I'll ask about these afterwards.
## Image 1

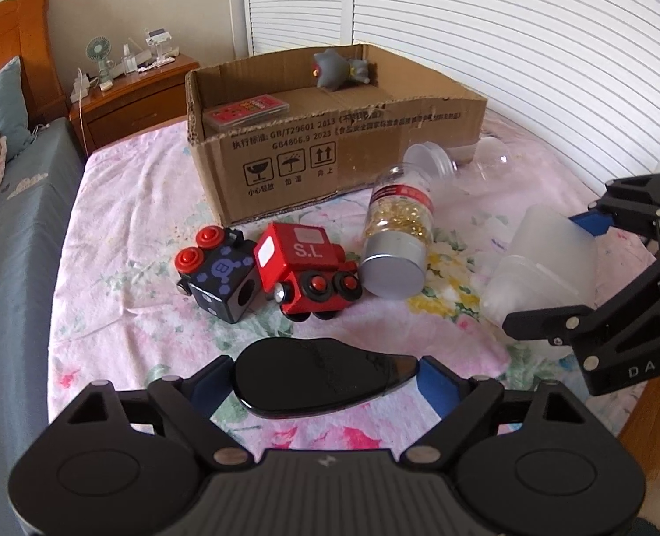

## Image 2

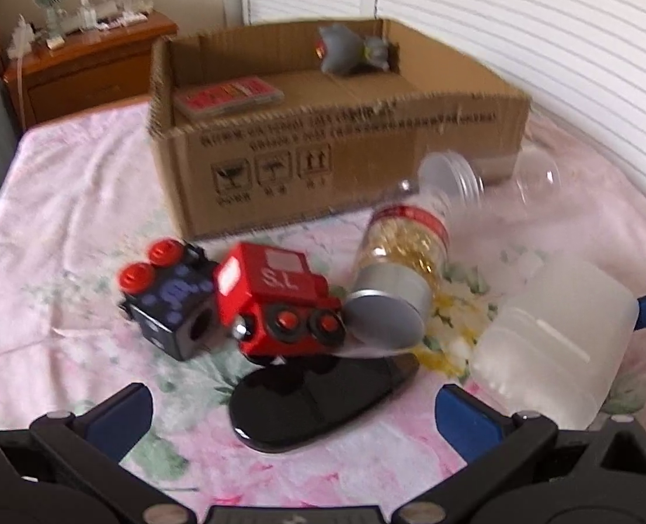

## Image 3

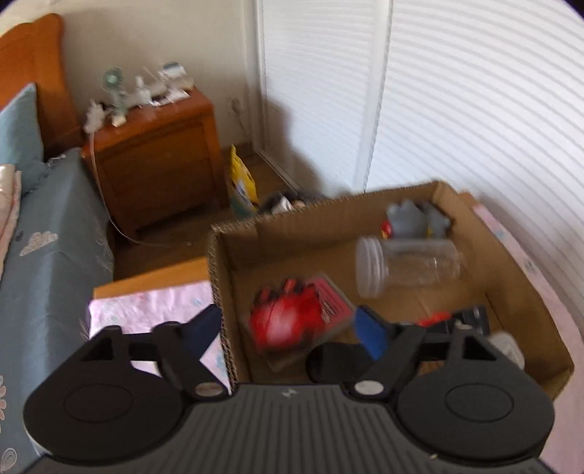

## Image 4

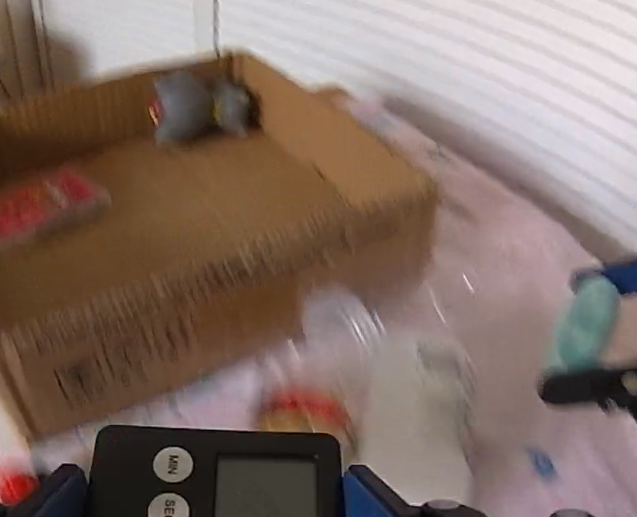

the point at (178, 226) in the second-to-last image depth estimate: 106.2 cm
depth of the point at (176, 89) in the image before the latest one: 86.7 cm
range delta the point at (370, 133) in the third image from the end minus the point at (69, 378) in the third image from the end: 5.8 cm
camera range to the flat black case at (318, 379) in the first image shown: 13.4 cm
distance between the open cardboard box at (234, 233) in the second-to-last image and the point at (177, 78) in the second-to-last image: 97.1 cm
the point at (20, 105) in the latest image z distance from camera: 38.6 cm
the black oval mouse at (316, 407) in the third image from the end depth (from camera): 17.3 cm
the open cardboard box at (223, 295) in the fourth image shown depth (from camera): 26.6 cm
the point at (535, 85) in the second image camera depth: 54.0 cm
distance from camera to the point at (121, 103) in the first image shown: 79.2 cm
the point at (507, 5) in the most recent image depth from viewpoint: 53.0 cm
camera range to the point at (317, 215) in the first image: 24.5 cm
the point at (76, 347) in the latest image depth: 23.1 cm
